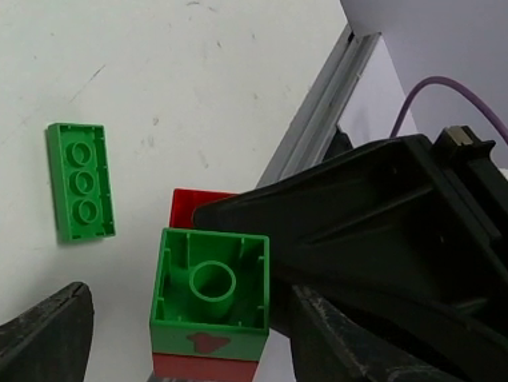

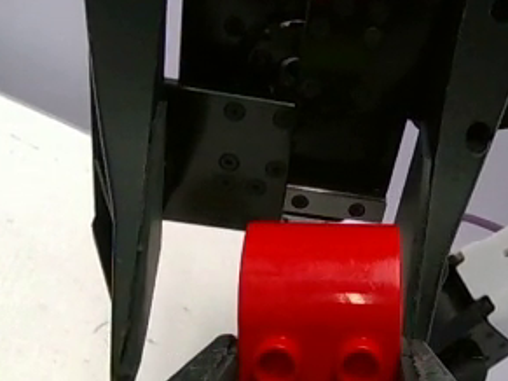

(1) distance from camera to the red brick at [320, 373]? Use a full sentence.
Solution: From the viewpoint of this photo, the red brick at [320, 373] is 0.129 metres away.
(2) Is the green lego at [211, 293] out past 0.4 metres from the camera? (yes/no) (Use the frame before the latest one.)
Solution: no
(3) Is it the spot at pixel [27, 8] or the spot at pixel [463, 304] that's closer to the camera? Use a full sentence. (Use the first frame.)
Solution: Comparing the spot at pixel [27, 8] and the spot at pixel [463, 304], the smaller distance from the camera belongs to the spot at pixel [463, 304].
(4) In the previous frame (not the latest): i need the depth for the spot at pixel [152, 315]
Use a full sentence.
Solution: The distance between the lens and the spot at pixel [152, 315] is 0.136 metres.
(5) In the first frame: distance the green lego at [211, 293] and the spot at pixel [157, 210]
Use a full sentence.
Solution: The straight-line distance between the green lego at [211, 293] and the spot at pixel [157, 210] is 0.198 metres.
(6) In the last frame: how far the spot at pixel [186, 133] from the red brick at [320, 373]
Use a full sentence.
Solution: Taking depth into account, the spot at pixel [186, 133] and the red brick at [320, 373] are 0.108 metres apart.
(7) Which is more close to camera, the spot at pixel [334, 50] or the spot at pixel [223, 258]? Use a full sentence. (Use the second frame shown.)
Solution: Between the spot at pixel [334, 50] and the spot at pixel [223, 258], the one more in the foreground is the spot at pixel [334, 50].
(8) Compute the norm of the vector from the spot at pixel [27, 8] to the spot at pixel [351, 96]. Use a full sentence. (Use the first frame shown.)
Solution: Taking depth into account, the spot at pixel [27, 8] and the spot at pixel [351, 96] are 0.390 metres apart.
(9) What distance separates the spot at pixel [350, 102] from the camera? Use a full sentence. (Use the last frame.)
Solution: Relative to the camera, the spot at pixel [350, 102] sits at a depth of 0.211 metres.
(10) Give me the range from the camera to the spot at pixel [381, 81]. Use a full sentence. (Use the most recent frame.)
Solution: Measured from the camera, the spot at pixel [381, 81] is 0.206 metres away.
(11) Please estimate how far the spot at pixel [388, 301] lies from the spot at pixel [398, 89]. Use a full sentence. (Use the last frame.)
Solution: The segment joining the spot at pixel [388, 301] and the spot at pixel [398, 89] has a length of 0.095 metres.
